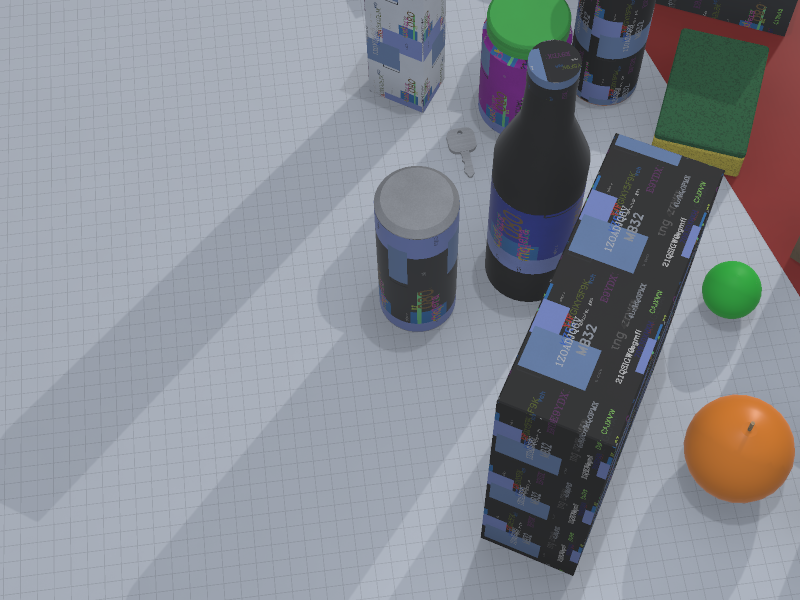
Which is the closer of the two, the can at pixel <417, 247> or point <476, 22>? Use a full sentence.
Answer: Looking at the can at pixel <417, 247> and point <476, 22>, what sits nearer the lens is the can at pixel <417, 247>.
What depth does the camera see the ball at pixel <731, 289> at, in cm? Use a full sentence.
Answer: From the lens, the ball at pixel <731, 289> is about 90.7 centimetres away.
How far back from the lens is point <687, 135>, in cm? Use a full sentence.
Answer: From where the picture was taken, point <687, 135> is about 97.3 centimetres away.
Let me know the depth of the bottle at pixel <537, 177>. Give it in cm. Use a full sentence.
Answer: In camera coordinates, the bottle at pixel <537, 177> has a depth of 81.6 centimetres.
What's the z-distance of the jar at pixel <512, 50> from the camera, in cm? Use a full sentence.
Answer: By my estimate, the jar at pixel <512, 50> is 92.2 centimetres from the camera.
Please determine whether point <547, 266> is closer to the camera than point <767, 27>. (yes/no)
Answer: yes
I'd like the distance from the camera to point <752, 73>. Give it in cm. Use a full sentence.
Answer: Point <752, 73> appears at a camera distance of 99.8 centimetres.
